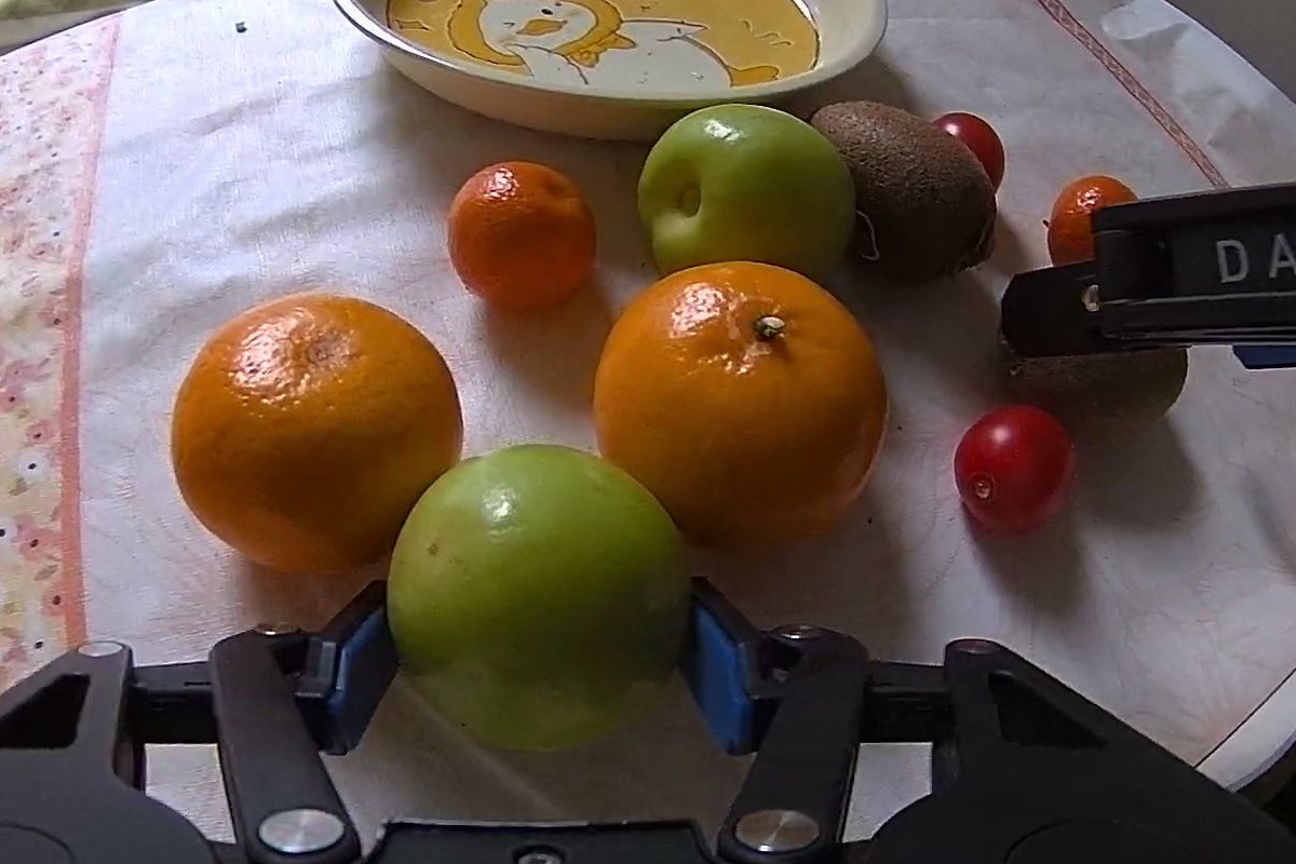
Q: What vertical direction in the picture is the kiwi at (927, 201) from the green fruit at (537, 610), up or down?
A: up
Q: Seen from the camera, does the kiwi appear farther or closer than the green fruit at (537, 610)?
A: farther
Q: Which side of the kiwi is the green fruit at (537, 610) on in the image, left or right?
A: left
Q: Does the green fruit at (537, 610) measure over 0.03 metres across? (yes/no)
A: Yes
